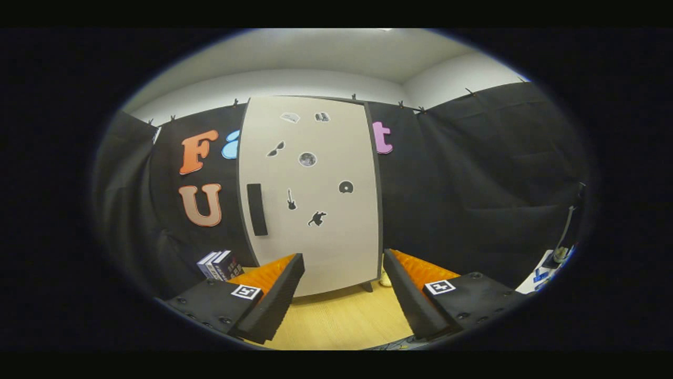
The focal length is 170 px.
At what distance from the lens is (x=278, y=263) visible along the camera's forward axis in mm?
126

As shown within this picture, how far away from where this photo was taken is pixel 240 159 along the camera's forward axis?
31.8cm

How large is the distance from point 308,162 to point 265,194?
124 millimetres

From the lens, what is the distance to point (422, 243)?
112.5 centimetres

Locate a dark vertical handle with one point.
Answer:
(256, 209)

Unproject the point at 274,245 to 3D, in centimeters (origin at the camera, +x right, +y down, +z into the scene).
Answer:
(-15.0, 12.8, 35.8)

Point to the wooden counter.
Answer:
(342,321)

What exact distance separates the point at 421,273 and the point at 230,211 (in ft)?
3.220

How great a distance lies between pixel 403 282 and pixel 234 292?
99 mm

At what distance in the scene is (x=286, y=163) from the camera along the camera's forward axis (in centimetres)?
35.2

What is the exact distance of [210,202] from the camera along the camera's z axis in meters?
0.778

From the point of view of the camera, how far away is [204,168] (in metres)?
0.763

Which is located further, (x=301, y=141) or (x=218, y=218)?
(x=218, y=218)

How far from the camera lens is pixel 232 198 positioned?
81.8 cm

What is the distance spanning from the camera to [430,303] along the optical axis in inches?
2.40

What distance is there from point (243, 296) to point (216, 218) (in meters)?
0.982

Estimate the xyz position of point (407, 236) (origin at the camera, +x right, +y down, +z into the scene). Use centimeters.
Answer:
(46.0, 31.1, 108.9)

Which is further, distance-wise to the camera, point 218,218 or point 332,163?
point 218,218

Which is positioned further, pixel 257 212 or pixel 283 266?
pixel 257 212
